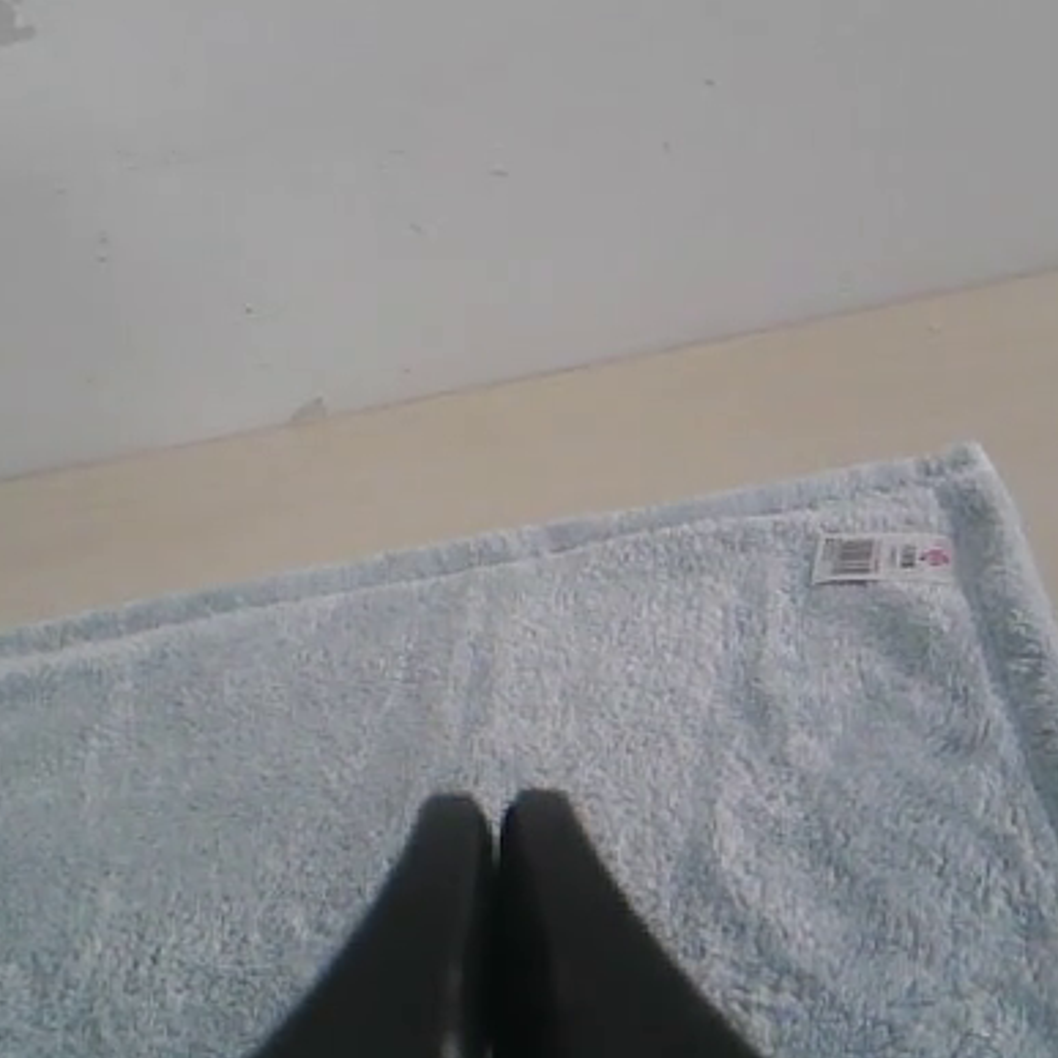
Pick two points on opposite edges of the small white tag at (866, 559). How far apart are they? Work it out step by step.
Physical size ≈ 4.6 cm
Opposite edges: (816, 559), (952, 559)
Apparent size = 952 - 816 = 136 px
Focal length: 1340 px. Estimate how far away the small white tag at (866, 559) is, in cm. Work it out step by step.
Depth = focal length * physical size / apparent size = 1340 * 4.6 / 136 = 45.3 cm
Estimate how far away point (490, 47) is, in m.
0.610
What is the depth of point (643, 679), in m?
0.455
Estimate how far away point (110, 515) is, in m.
0.692
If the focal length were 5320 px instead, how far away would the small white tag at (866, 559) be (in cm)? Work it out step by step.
Depth = focal length * physical size / apparent size = 5320 * 4.6 / 136 = 179.9 cm
